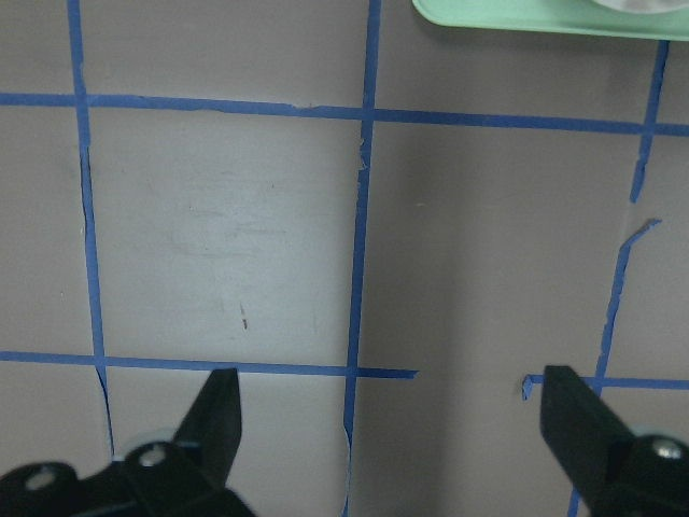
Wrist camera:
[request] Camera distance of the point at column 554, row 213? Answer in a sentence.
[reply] The depth is 0.442 m.
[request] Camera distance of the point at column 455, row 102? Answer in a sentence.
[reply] The depth is 0.417 m.
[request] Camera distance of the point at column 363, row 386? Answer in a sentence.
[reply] The depth is 0.482 m.
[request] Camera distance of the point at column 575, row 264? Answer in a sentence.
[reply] The depth is 0.454 m.
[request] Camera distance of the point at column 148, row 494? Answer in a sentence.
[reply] The depth is 0.087 m.
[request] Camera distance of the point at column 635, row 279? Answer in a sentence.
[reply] The depth is 0.459 m.
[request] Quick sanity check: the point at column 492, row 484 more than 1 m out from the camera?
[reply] no
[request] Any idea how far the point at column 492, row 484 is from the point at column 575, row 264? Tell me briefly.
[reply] About 0.239 m.
